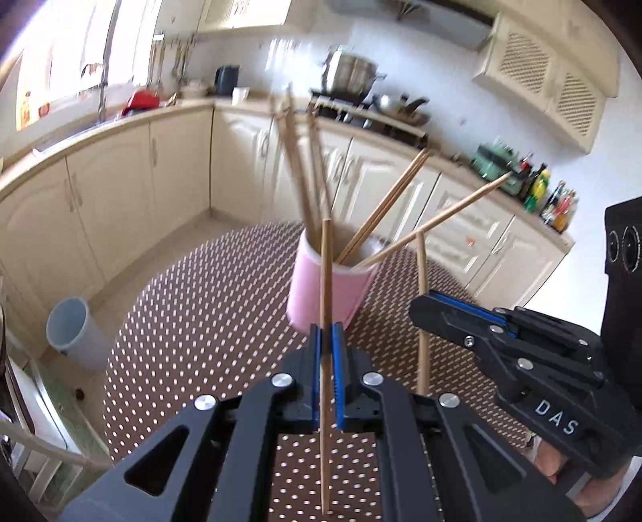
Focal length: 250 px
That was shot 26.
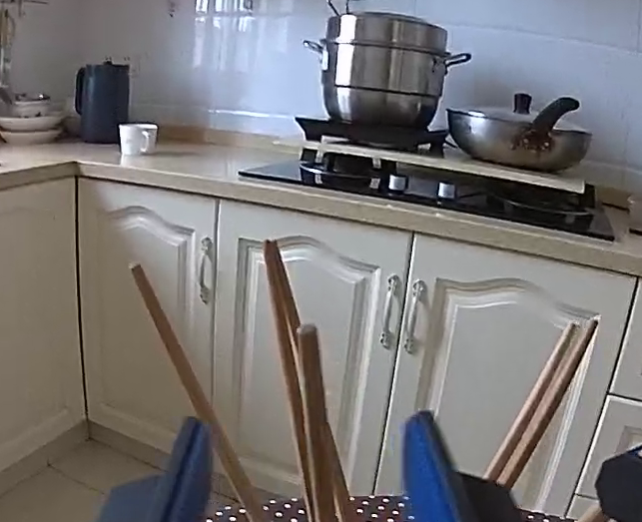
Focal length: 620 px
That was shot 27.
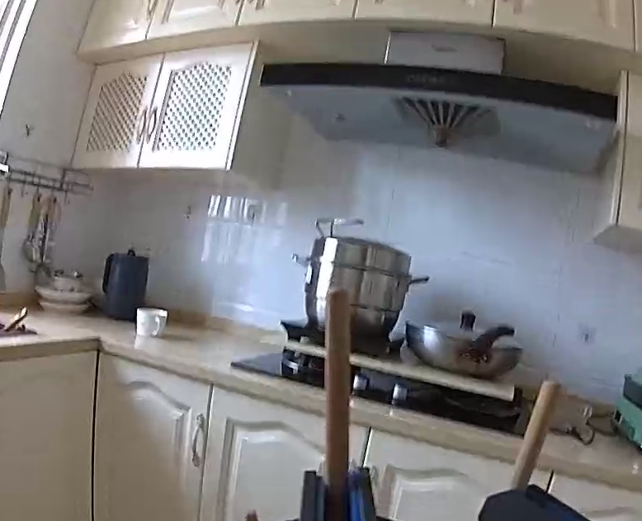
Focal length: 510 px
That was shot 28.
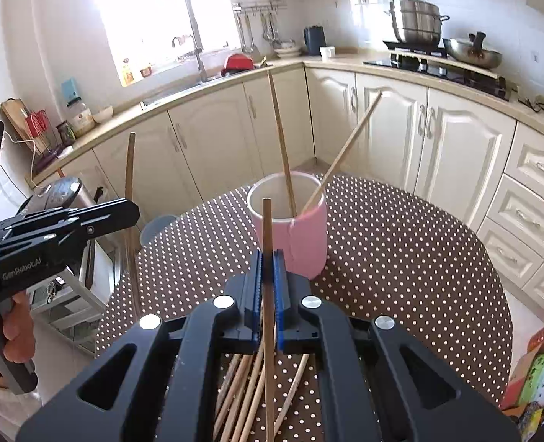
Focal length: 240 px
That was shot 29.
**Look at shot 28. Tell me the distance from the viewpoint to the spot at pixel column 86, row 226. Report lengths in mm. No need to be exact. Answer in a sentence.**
The image puts the spot at pixel column 86, row 226 at a depth of 1902 mm.

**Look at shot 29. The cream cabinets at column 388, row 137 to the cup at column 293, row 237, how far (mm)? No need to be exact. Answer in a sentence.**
The segment joining the cream cabinets at column 388, row 137 and the cup at column 293, row 237 has a length of 1063 mm.

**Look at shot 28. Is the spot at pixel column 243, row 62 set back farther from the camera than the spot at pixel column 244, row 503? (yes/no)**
Yes

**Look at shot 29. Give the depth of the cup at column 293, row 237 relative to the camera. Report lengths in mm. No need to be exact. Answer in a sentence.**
The distance between the lens and the cup at column 293, row 237 is 221 mm.

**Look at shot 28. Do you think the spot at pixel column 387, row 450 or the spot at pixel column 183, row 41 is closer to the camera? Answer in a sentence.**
Comparing how far the spot at pixel column 387, row 450 and the spot at pixel column 183, row 41 are from the camera, the nearer is the spot at pixel column 387, row 450.

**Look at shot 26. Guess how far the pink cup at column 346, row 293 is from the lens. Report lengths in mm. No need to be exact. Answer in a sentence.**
The pink cup at column 346, row 293 lies at roughly 219 mm from the camera.

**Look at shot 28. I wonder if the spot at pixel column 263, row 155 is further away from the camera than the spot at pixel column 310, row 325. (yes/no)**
Yes

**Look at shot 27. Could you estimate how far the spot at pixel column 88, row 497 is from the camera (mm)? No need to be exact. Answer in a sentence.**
The spot at pixel column 88, row 497 lies at roughly 1316 mm from the camera.

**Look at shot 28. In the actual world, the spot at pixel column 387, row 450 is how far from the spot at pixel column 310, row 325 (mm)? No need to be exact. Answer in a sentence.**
The distance from the spot at pixel column 387, row 450 to the spot at pixel column 310, row 325 is 436 mm.

